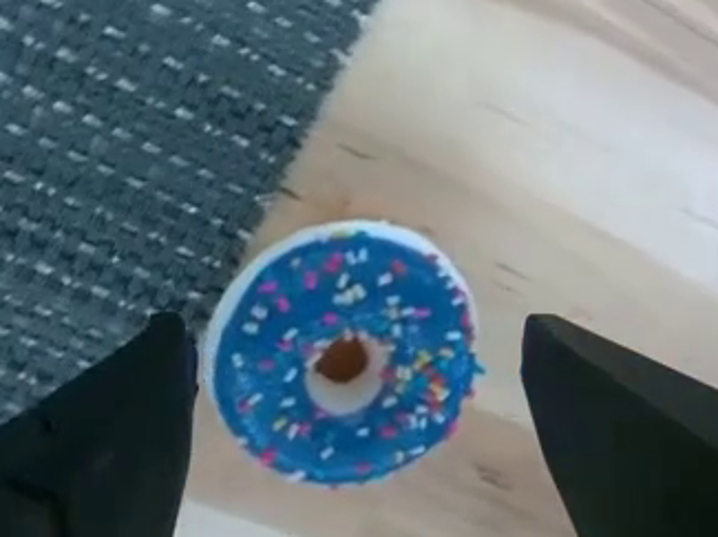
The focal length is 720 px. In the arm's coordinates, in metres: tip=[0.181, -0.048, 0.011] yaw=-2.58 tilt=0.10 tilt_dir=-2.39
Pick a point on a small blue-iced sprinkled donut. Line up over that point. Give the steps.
Small blue-iced sprinkled donut: at (339, 339)
Where the gripper would land: (355, 311)
Error right in the picture ≈ -0.002 m
Error up in the picture ≈ -0.007 m
Picture right, in the arm's axes = (cos(yaw), sin(yaw)) = (cos(-2.58), sin(-2.58)) = (-0.846, -0.533)
Picture up, in the arm's axes = (-sin(yaw), cos(yaw)) = (0.533, -0.846)
Move = error right × picture right + error up × picture up = -0.002 × (-0.846, -0.533) + (-0.007) × (0.533, -0.846) = (-0.002, 0.007) m
Goal = tip + move = (0.181, -0.048) + (-0.002, 0.007) = (0.179, -0.041) m
Length of the move = √((-0.002)² + 0.007²) = 0.007 m
Lined up before the move (within 0.02 m)? 0.007 < 0.02, so yes
